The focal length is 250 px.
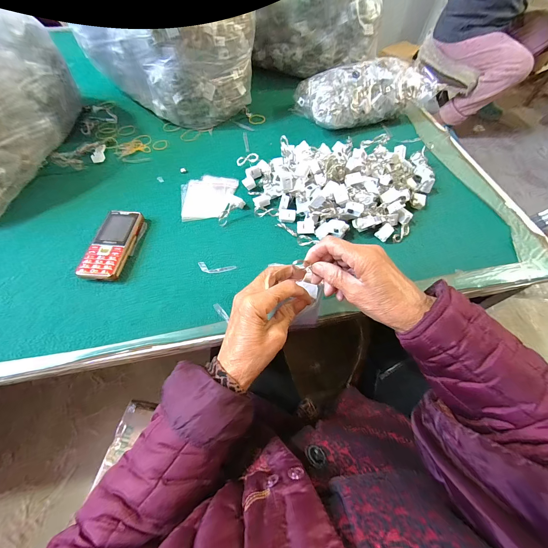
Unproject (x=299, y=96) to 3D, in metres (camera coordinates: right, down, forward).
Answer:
(0.058, -0.400, 0.570)

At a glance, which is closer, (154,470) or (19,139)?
(154,470)

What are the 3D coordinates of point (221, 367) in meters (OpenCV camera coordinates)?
(-0.053, 0.092, 0.250)

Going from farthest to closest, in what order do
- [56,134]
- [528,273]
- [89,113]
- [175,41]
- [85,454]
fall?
[85,454], [89,113], [56,134], [175,41], [528,273]

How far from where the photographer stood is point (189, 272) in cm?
38.1

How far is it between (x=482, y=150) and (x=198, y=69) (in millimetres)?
1544

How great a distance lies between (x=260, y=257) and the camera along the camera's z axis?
396 millimetres

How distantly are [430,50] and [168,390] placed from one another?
5.796ft

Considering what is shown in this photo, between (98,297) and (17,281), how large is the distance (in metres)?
0.127

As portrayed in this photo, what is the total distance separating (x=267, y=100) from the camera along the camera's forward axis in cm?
62.5

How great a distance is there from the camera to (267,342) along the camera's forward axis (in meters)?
0.245

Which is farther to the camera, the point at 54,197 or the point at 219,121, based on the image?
the point at 219,121

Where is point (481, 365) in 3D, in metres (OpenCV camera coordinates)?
(0.183, 0.081, 0.223)

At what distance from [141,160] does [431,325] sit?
0.570m

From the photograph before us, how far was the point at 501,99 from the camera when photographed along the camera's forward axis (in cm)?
171.5

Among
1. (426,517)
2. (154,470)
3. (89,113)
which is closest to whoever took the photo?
(426,517)

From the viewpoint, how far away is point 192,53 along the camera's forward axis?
0.455m

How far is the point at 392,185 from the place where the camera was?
41.6 centimetres

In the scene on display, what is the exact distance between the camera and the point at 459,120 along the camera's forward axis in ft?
4.305

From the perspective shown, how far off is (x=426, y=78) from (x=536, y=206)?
1.139 metres

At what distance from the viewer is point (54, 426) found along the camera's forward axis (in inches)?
29.18

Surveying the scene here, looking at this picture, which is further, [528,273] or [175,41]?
[175,41]

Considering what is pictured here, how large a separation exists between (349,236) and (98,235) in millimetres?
399
